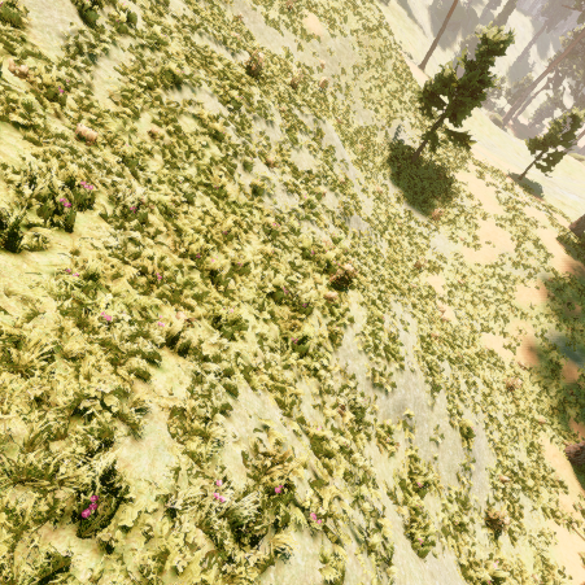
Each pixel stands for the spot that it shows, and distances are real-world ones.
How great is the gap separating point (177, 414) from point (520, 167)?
4484cm

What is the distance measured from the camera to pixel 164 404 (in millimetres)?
4034

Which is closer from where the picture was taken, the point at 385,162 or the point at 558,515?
the point at 558,515

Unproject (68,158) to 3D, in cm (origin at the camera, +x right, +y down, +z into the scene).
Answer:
(-332, -196, 631)

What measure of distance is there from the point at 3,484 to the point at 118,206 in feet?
16.4

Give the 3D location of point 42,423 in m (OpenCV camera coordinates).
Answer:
(-1.74, 0.92, 2.86)

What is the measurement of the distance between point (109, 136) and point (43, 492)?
711cm

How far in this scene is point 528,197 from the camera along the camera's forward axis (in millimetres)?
31642

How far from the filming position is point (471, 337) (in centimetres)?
2038

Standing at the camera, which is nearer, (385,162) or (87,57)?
(87,57)

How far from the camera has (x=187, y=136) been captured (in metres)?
10.3

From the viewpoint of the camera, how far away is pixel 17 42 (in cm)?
737

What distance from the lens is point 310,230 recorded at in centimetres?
1257

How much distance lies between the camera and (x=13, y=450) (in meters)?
2.72

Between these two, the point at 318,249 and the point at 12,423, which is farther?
the point at 318,249

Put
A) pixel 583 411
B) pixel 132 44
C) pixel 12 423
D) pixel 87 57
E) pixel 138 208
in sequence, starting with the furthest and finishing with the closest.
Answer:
pixel 583 411
pixel 132 44
pixel 87 57
pixel 138 208
pixel 12 423

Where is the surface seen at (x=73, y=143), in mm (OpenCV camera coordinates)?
(-3391, -2291, 6605)

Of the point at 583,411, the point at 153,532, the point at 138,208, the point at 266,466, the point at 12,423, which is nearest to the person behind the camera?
the point at 12,423

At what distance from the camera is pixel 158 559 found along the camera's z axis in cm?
290

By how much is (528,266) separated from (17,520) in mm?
28030

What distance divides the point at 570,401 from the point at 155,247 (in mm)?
22394

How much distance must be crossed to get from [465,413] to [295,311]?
8624 millimetres

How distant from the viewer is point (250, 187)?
37.1 feet
